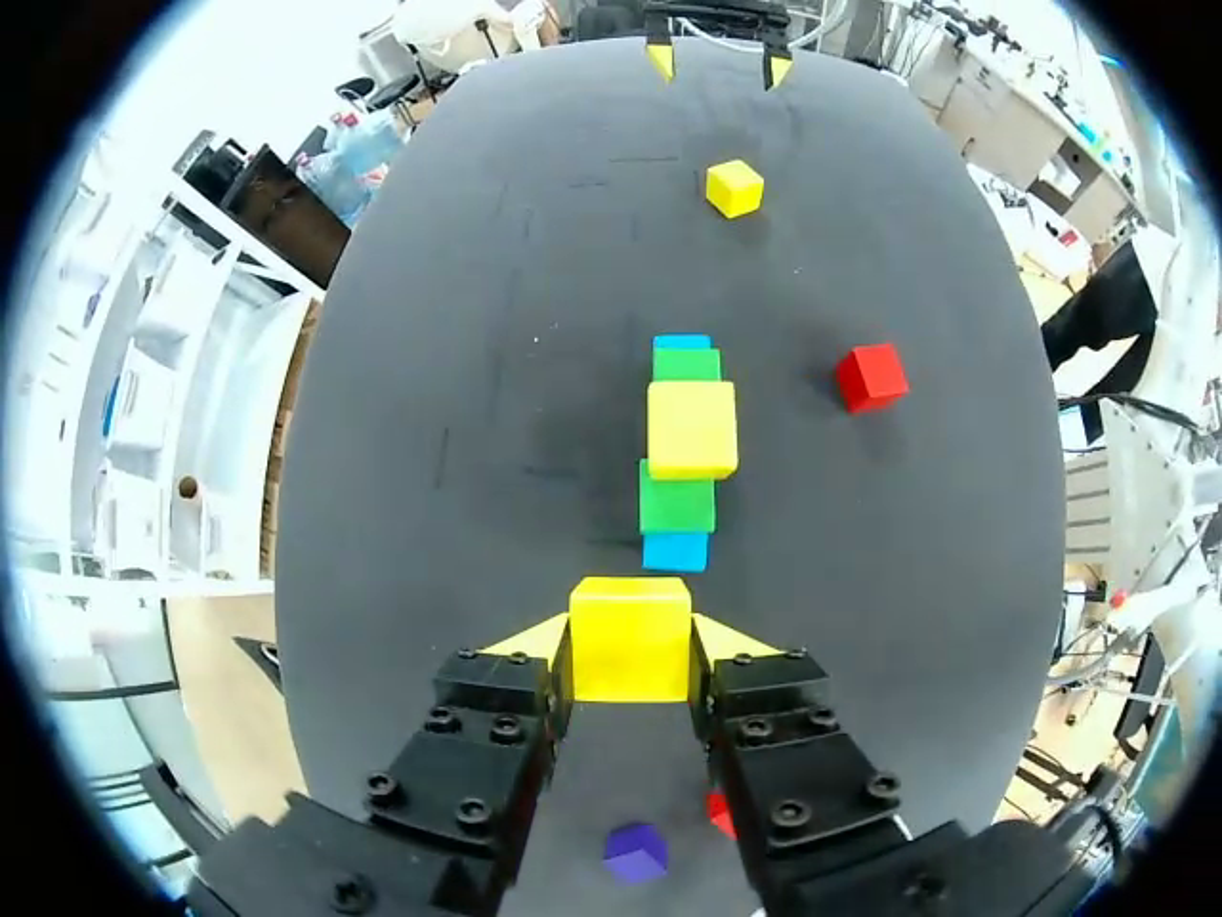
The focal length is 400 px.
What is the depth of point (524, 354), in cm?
24.6
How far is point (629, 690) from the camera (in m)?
0.101
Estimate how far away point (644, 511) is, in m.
0.162
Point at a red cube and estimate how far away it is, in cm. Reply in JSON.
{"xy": [871, 381], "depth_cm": 19.2}
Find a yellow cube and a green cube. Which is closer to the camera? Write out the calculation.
Yellow cube: at (694, 428), depth ≈ 13.7 cm
Green cube: at (673, 505), depth ≈ 16.1 cm
Compare the depths: 13.7 < 16.1
Closer: yellow cube
